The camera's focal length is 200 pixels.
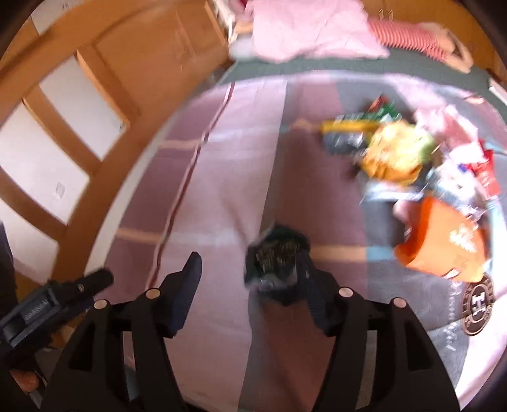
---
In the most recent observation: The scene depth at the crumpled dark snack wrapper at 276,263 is 6.2in.
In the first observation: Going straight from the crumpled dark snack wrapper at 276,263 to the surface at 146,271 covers 7.7in.
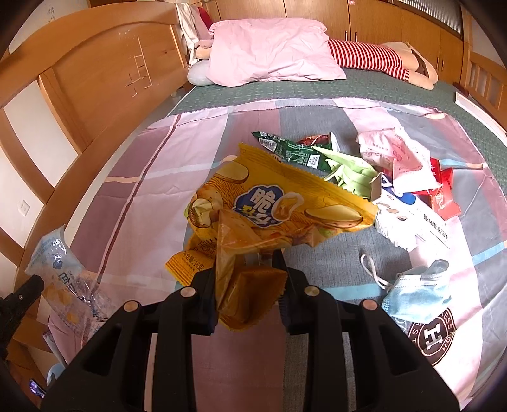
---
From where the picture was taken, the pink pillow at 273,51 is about 20.1in away.
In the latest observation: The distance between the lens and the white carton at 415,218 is 5.9in.
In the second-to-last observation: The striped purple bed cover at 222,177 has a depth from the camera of 11.4in.
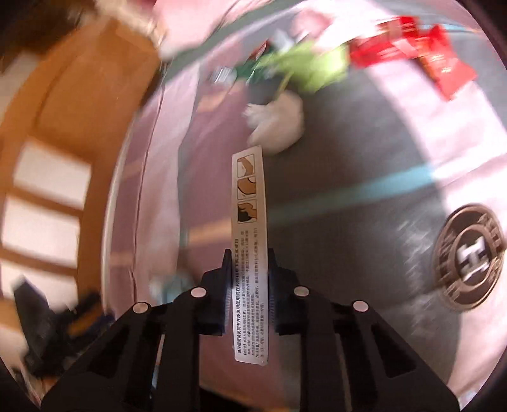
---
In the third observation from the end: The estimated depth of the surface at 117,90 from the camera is 11.2in.
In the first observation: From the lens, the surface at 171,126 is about 16.9in away.
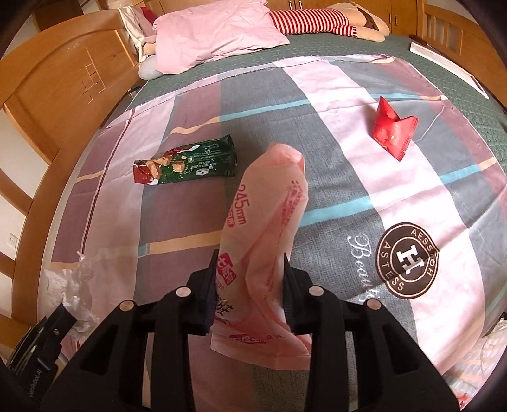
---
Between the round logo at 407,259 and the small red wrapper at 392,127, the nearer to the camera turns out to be the round logo.
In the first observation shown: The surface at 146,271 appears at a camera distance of 9.4in.
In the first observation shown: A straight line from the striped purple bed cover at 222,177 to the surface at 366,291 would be 9.5in long.
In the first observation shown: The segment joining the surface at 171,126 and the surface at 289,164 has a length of 13.1in.
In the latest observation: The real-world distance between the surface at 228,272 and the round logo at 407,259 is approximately 6.7in.
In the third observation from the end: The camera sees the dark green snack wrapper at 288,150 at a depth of 10.6in.
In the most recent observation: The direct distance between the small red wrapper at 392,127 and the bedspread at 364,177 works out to 3.5in.
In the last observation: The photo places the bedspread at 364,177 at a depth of 7.6in.
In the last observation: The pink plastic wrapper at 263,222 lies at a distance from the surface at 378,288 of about 5.3in.
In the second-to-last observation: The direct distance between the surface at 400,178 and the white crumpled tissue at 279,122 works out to 4.5in.
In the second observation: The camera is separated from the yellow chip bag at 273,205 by 4.7in.
